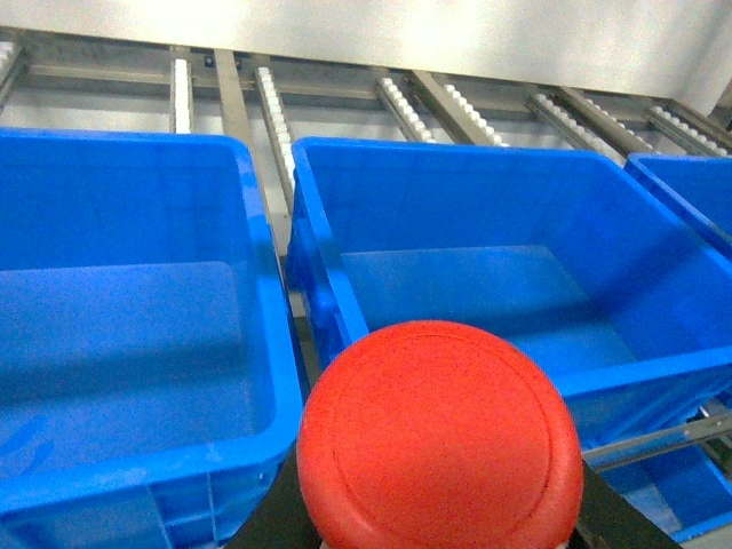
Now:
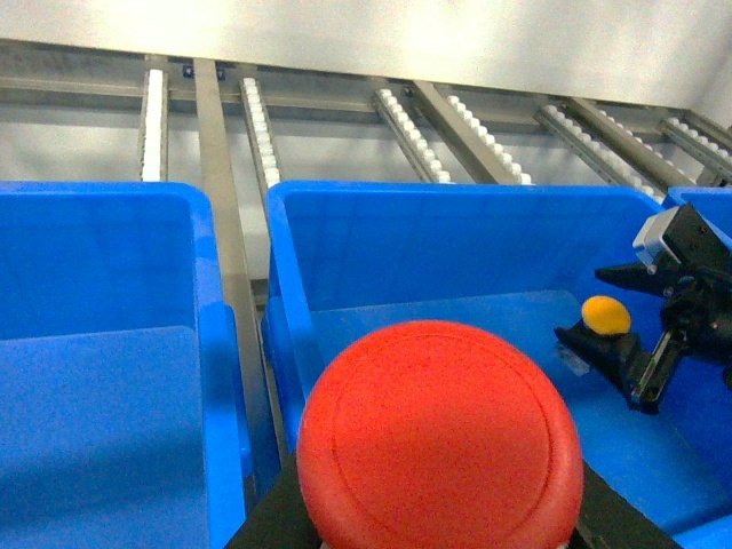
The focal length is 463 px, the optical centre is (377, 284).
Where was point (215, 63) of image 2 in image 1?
[233, 53]
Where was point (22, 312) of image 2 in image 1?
[96, 243]
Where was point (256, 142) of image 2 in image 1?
[272, 122]
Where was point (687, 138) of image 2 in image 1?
[670, 126]
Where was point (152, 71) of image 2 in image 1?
[177, 60]
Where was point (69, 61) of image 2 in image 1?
[104, 51]
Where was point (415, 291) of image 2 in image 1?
[412, 239]
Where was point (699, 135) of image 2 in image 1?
[680, 122]
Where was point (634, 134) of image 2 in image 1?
[618, 120]
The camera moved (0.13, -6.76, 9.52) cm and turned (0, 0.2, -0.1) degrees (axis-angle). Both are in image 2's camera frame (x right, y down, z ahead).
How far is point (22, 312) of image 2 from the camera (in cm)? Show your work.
Match in image 1: (96, 243)
Lens distortion: small
Without the rotation = (96, 243) rotated by (0, -0.2, 0.1) degrees = (94, 242)
Disparity in x = 94 − 22 = 72 px
Pixels from centre = 94 − 377 = -283 px
Depth = (focal length × move right − pixels from centre × move ahead) / disparity = (463 × 0.13 − (-283) × 9.52) / 72 = (60.19 − (-2694.16)) / 72 = 2754.35 / 72 = 38.3 cm
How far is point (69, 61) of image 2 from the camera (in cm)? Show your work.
Match in image 1: (104, 51)
Lens distortion: small
Without the rotation = (104, 51) rotated by (0, -0.2, 0.1) degrees = (102, 50)
Disparity in x = 102 − 69 = 33 px
Pixels from centre = 102 − 377 = -275 px
Depth = (focal length × move right − pixels from centre × move ahead) / disparity = (463 × 0.13 − (-275) × 9.52) / 33 = (60.19 − (-2618)) / 33 = 2678.19 / 33 = 81.2 cm
